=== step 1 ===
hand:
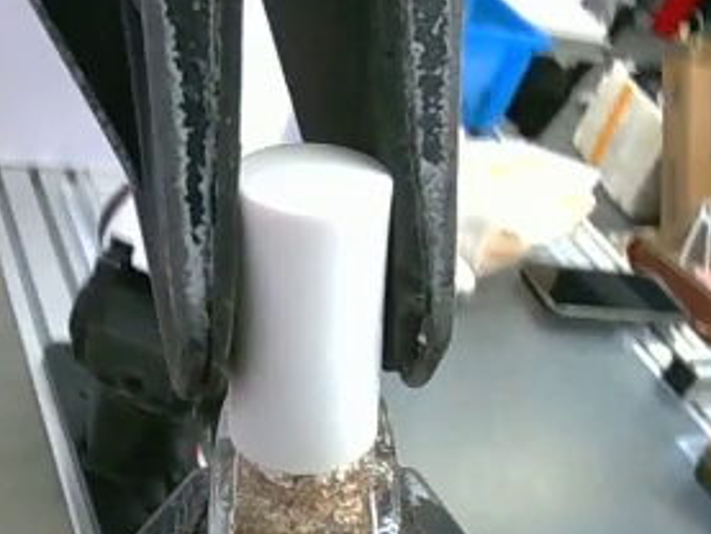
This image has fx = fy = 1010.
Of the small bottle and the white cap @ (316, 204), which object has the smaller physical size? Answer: white cap
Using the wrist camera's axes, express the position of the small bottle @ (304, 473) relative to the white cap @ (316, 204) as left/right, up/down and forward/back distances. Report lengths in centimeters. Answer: 0.1 to the left, 2.5 down and 1.5 forward
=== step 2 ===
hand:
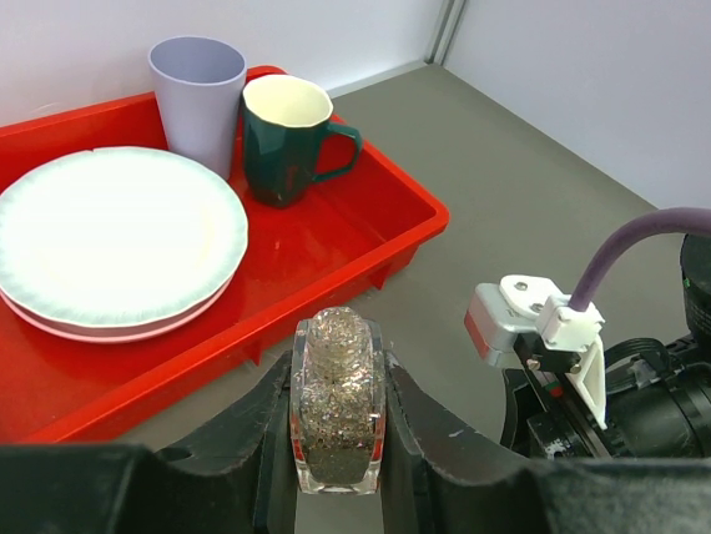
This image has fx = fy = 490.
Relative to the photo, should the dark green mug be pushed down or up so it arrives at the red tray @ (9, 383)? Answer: down
